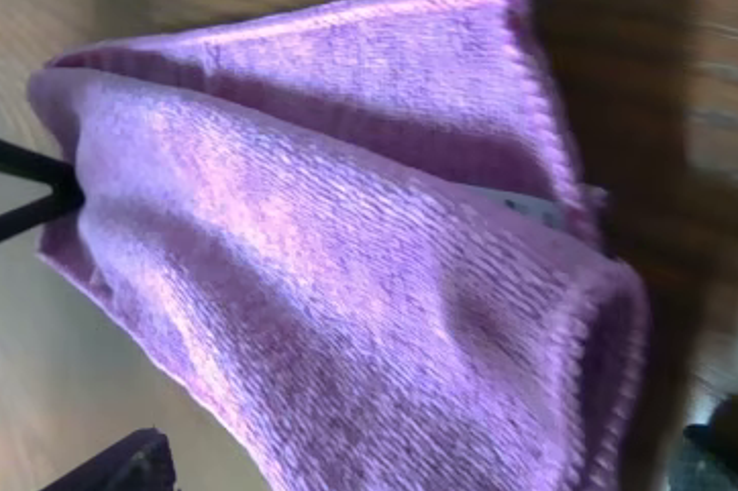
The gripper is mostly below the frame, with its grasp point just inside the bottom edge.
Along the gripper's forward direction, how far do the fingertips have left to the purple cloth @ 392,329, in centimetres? Approx. 3.6 centimetres
